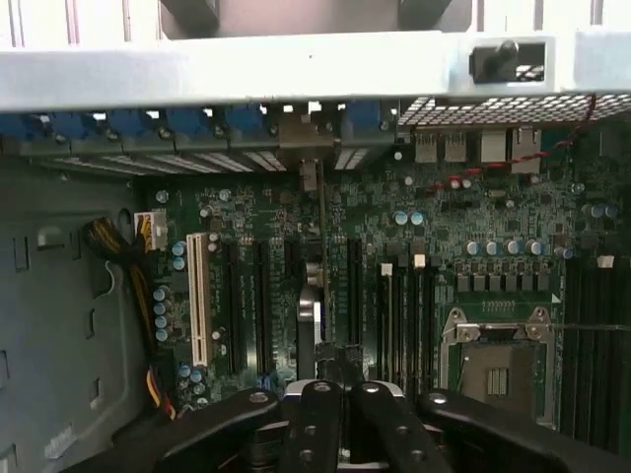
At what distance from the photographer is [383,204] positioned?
253 mm

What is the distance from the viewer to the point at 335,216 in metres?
0.254

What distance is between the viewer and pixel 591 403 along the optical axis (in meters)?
0.259

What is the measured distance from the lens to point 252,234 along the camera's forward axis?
10.07 inches

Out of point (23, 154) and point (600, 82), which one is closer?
point (600, 82)

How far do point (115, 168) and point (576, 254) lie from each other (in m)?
0.279

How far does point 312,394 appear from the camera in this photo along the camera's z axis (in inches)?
4.16

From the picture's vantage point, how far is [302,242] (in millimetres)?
255

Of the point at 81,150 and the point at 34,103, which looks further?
the point at 81,150

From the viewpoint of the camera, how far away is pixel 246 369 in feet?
0.862

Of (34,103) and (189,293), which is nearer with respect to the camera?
(34,103)

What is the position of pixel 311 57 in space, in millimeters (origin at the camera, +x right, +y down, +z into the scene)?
(-1, -48, 102)

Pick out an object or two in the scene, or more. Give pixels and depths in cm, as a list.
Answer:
- CPU socket [498, 367]: 25.8 cm
- gpu [311, 301]: 18.4 cm

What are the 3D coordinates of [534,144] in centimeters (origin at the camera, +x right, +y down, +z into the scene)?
(12.6, -5.5, 21.9)

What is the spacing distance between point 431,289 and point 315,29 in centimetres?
18.9

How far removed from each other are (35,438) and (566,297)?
0.995 feet

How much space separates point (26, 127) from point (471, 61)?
144 millimetres

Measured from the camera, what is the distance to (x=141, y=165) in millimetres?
186
